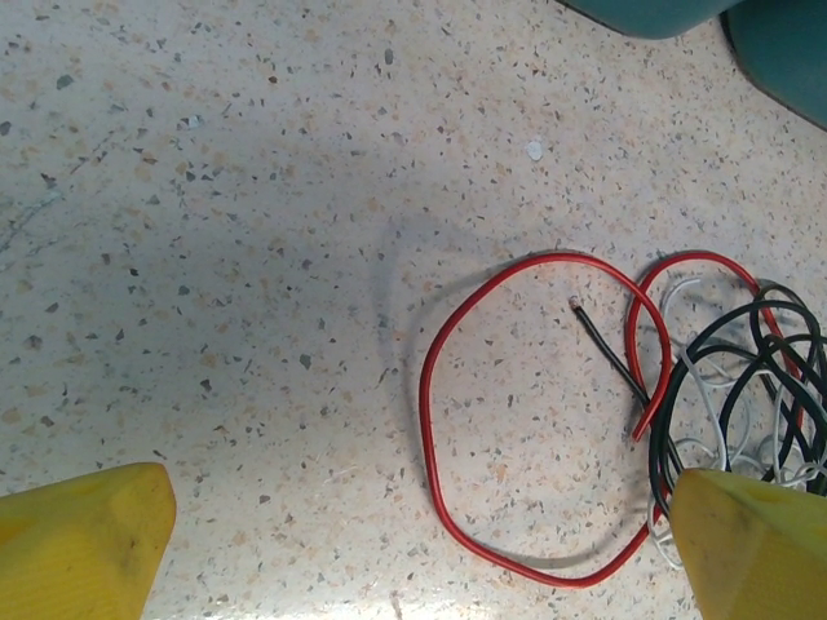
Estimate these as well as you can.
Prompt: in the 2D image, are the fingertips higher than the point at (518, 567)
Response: Yes.

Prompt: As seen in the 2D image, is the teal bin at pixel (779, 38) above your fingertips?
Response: Yes.

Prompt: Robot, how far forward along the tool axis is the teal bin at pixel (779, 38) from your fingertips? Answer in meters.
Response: ~0.191 m.

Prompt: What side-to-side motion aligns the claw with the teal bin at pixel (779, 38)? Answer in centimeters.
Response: Right: 16.0 cm.

